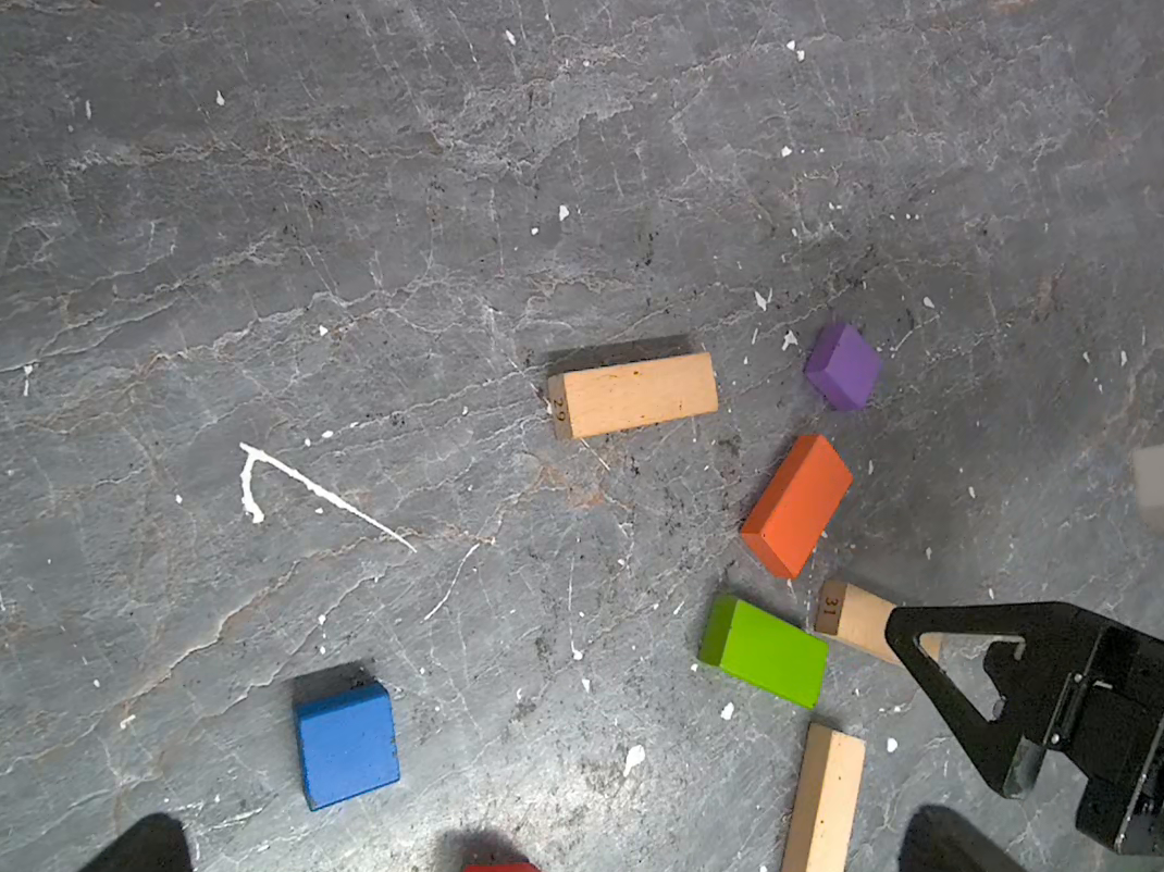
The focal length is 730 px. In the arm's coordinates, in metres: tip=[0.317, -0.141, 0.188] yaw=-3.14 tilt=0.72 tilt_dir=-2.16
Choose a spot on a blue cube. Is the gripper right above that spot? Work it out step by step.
Blue cube: at (348, 726)
Spot straight below the gripper: (313, 657)
Error right in the image ≈ 0.009 m
Error up in the image ≈ -0.019 m
Image right, in the arm's axes = (cos(yaw), sin(yaw)) = (cos(-3.14), sin(-3.14)) = (-1.000, -0.002)
Image up, in the arm's axes = (-sin(yaw), cos(yaw)) = (0.002, -1.000)
Move = error right × image right + error up × image up = 0.009 × (-1.000, -0.002) + (-0.019) × (0.002, -1.000) = (-0.009, 0.019) m
New position = tip + move = (0.317, -0.141) + (-0.009, 0.019) = (0.308, -0.122) m
Length of the move = √((-0.009)² + 0.019²) = 0.021 m
Lined up (within 0.02 m)? 0.021 ≥ 0.02, so no
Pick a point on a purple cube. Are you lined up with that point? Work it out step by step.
Purple cube: at (842, 369)
Spot straight below the gripper: (313, 657)
Error right in the image ≈ 0.243 m
Error up in the image ≈ 0.114 m
Image right, in the arm's axes = (cos(yaw), sin(yaw)) = (cos(-3.14), sin(-3.14)) = (-1.000, -0.002)
Image up, in the arm's axes = (-sin(yaw), cos(yaw)) = (0.002, -1.000)
Move = error right × image right + error up × image up = 0.243 × (-1.000, -0.002) + 0.114 × (0.002, -1.000) = (-0.243, -0.114) m
New position = tip + move = (0.317, -0.141) + (-0.243, -0.114) = (0.074, -0.255) m
Length of the move = √((-0.243)² + (-0.114)²) = 0.268 m
Lined up (within 0.02 m)? 0.268 ≥ 0.02, so no
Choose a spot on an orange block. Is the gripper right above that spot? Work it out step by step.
Orange block: at (783, 526)
Spot straight below the gripper: (313, 657)
Error right in the image ≈ 0.204 m
Error up in the image ≈ 0.043 m
Image right, in the arm's axes = (cos(yaw), sin(yaw)) = (cos(-3.14), sin(-3.14)) = (-1.000, -0.002)
Image up, in the arm's axes = (-sin(yaw), cos(yaw)) = (0.002, -1.000)
Move = error right × image right + error up × image up = 0.204 × (-1.000, -0.002) + 0.043 × (0.002, -1.000) = (-0.204, -0.043) m
New position = tip + move = (0.317, -0.141) + (-0.204, -0.043) = (0.113, -0.184) m
Length of the move = √((-0.204)² + (-0.043)²) = 0.208 m
Lined up (within 0.02 m)? 0.208 ≥ 0.02, so no
